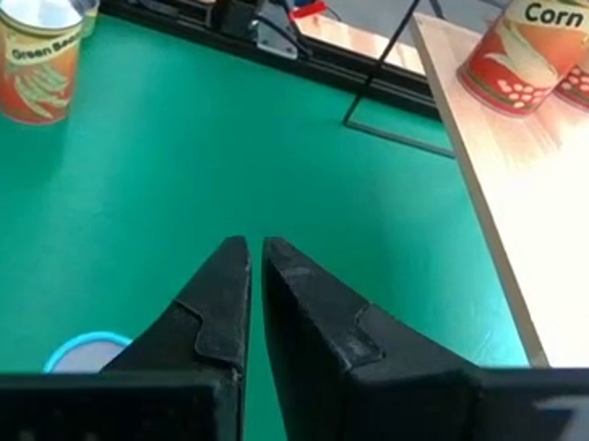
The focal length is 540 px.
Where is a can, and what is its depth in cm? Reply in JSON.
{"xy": [563, 8], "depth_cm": 36.6}
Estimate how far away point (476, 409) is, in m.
0.036
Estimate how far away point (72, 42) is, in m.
0.417
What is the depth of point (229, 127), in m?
0.538
